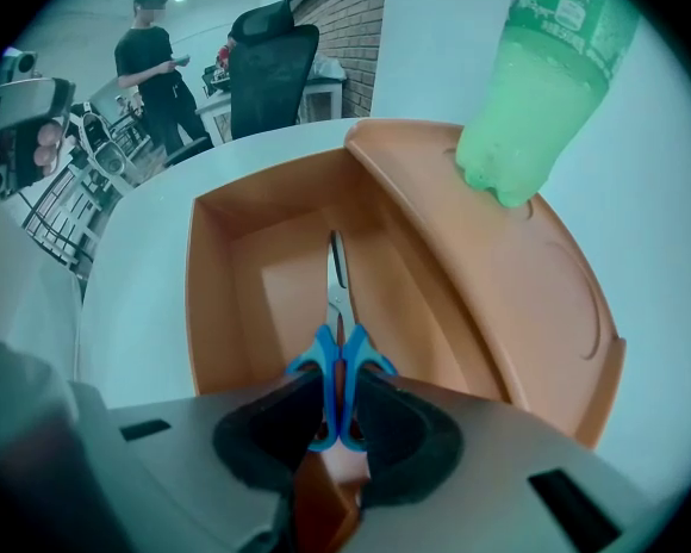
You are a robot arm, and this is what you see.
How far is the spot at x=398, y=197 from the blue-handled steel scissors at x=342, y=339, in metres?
0.094 m
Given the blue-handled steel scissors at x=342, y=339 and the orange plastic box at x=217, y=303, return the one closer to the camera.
the orange plastic box
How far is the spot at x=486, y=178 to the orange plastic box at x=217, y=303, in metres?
0.181 m
